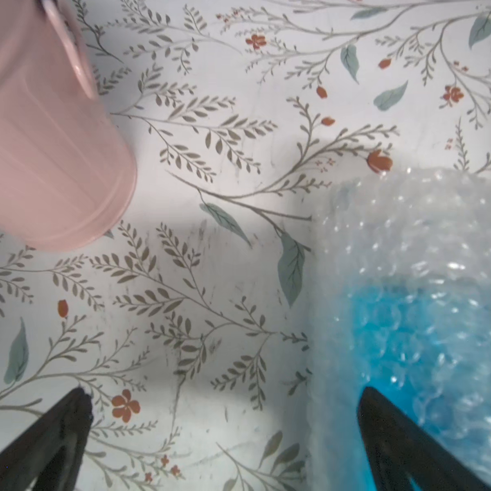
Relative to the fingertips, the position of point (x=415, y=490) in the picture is lower.
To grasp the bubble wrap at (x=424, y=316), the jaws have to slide right.
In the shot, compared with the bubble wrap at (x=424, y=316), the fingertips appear lower.
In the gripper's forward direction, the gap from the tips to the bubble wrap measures 1.3 centimeters.
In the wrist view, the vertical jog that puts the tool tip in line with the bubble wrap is 2.4 centimeters up.
